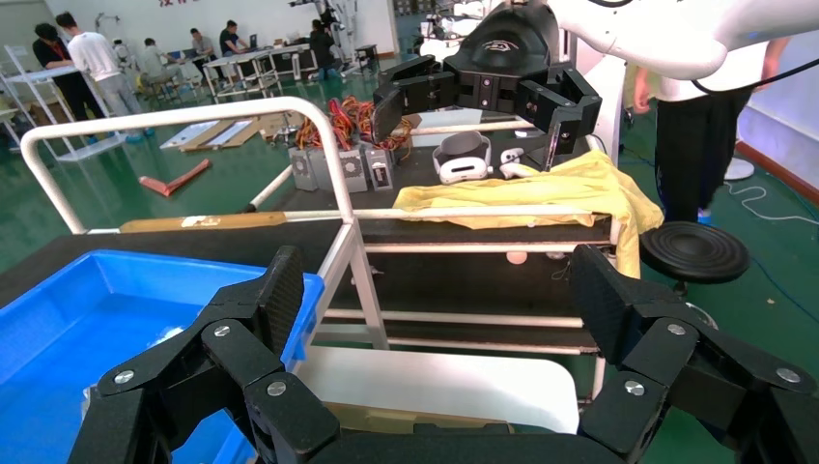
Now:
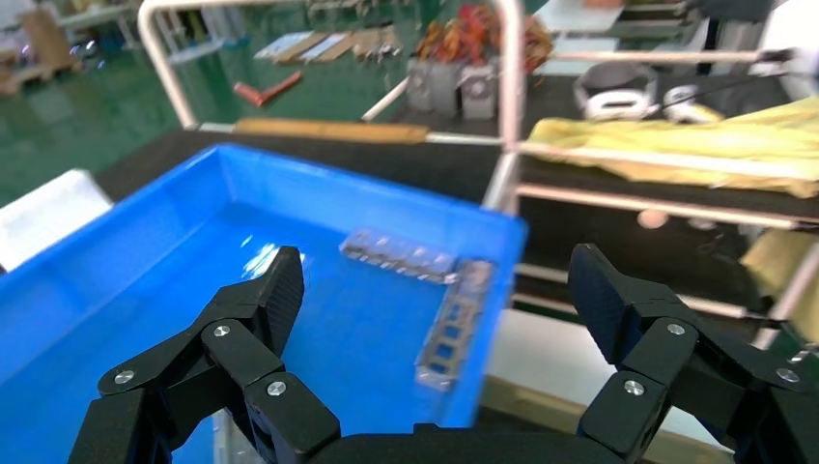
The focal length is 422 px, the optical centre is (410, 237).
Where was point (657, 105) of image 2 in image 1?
[491, 166]
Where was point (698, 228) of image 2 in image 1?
[554, 259]
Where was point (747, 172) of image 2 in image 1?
[550, 213]
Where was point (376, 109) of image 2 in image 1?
[264, 194]
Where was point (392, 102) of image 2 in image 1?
[279, 186]
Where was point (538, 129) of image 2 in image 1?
[400, 196]
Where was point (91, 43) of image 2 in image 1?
out of view
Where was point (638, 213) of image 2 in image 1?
[506, 252]
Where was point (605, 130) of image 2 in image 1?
[450, 192]
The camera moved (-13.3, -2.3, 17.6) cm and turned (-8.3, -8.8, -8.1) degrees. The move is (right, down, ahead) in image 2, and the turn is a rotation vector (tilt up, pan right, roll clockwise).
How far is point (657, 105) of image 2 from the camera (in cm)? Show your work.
Same point in image 1: (491, 166)
Lens distortion: small
With the camera's turn undone = (491, 166) rotated by (8.3, 8.8, 8.1) degrees = (580, 115)
Shift in x = 580 - 657 = -77 px
Pixels from centre = 580 - 410 = 170 px
Depth = (focal length × move right - pixels from centre × move ahead) / shift = (422 × (-13.3) - 170 × 17.6) / (-77) = (-5612.6 - 2992) / (-77) = -8604.6 / (-77) = 111.7 cm
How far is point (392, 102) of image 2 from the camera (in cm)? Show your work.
Same point in image 1: (279, 186)
Lens distortion: small
With the camera's turn undone = (279, 186) rotated by (8.3, 8.8, 8.1) degrees = (357, 112)
Shift in x = 357 - 392 = -35 px
Pixels from centre = 357 - 410 = -53 px
Depth = (focal length × move right - pixels from centre × move ahead) / shift = (422 × (-13.3) - (-53) × 17.6) / (-35) = (-5612.6 - (-932.8)) / (-35) = -4679.8 / (-35) = 133.7 cm
